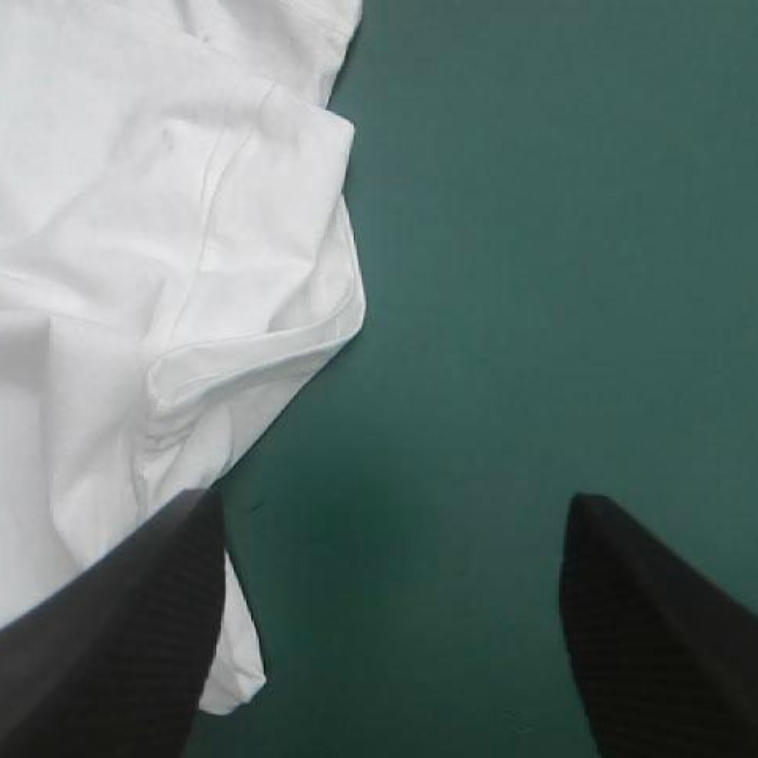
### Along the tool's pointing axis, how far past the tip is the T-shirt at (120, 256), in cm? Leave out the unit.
20.5

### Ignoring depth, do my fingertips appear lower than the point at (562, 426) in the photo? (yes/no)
yes

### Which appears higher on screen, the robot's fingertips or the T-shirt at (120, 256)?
the T-shirt at (120, 256)

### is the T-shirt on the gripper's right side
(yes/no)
no

